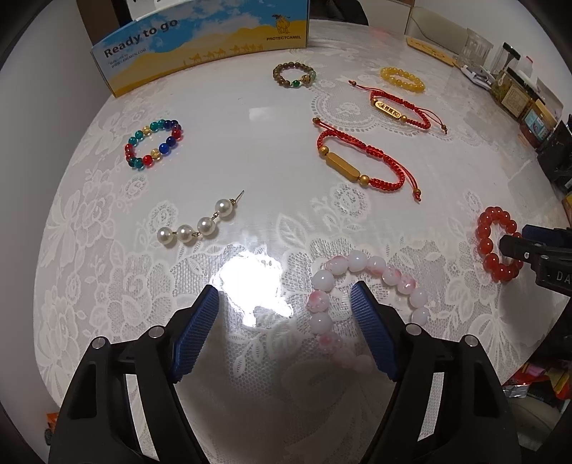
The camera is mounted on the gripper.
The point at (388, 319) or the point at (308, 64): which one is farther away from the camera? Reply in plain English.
I think the point at (308, 64).
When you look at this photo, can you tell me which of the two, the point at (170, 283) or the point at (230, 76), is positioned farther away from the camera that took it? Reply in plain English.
The point at (230, 76).
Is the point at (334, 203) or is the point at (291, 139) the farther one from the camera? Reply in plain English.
The point at (291, 139) sits farther back.
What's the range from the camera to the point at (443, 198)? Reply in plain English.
Approximately 0.15m.
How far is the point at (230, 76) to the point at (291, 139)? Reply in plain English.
I get 0.15m.
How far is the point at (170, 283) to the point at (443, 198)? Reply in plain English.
The distance is about 0.22m.
